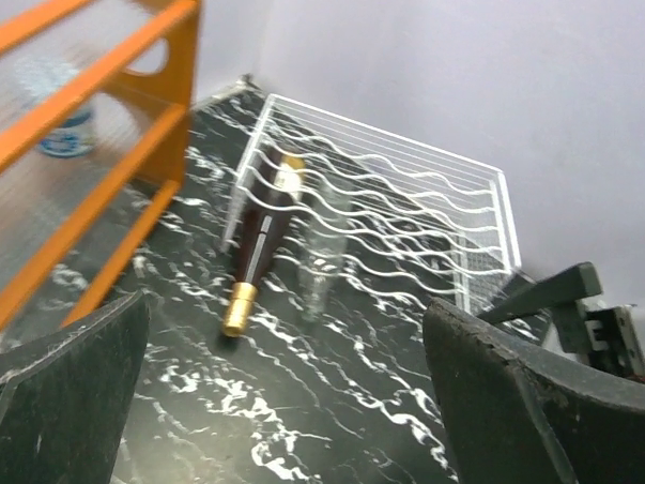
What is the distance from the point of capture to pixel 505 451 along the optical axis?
0.094 meters

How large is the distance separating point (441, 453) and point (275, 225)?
35.2cm

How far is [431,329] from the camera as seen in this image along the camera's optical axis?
141 millimetres

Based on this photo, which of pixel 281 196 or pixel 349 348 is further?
pixel 281 196

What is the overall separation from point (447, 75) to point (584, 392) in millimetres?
774

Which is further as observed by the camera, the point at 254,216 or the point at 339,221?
the point at 339,221

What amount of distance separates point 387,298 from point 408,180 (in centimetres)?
28.4

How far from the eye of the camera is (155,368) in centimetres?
51.3

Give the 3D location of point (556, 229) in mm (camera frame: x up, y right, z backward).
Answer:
(20, 385, -789)

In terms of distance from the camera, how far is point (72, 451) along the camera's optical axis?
94 mm

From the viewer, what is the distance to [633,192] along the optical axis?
70.2 cm

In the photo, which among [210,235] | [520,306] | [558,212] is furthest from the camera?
[558,212]

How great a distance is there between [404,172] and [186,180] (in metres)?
0.397

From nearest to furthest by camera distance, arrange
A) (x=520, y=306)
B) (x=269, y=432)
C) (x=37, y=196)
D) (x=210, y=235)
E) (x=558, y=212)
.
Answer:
1. (x=520, y=306)
2. (x=37, y=196)
3. (x=269, y=432)
4. (x=210, y=235)
5. (x=558, y=212)

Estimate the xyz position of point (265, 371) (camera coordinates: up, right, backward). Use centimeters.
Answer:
(-15.6, -6.9, -55.4)

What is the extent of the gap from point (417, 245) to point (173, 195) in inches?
15.83

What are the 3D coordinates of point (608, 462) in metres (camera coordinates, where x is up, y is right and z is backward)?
(-0.030, 0.039, -0.065)

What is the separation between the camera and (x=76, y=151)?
1.560ft

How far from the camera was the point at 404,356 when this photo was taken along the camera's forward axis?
0.631m

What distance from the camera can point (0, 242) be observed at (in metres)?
0.397

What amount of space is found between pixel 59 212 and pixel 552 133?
2.247 ft

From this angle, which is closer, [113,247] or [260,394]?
[260,394]

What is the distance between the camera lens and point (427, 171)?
0.851m
